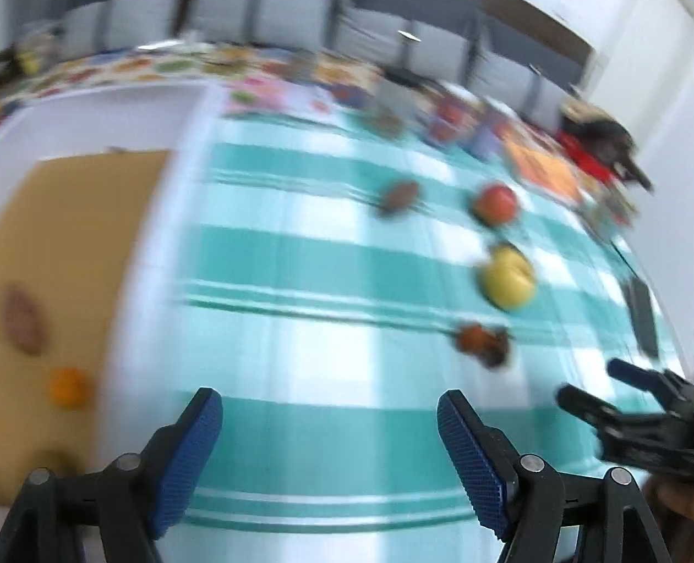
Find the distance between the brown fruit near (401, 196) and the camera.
0.39 metres.
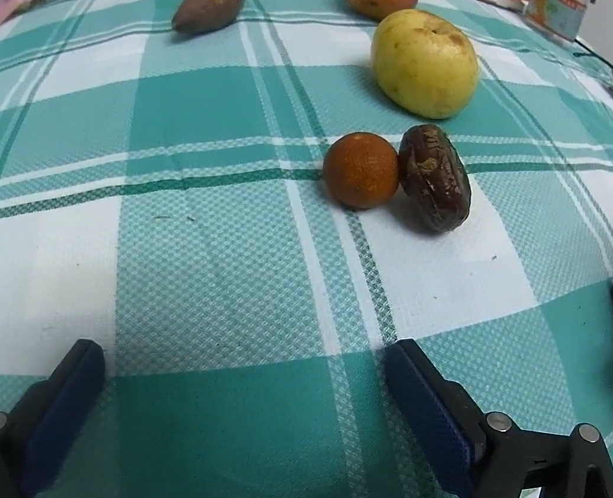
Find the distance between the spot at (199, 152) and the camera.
0.16 metres.
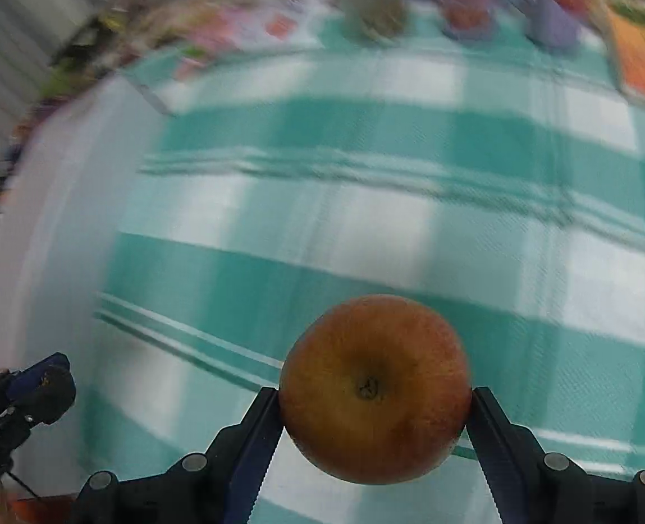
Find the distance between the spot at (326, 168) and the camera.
0.29 metres.
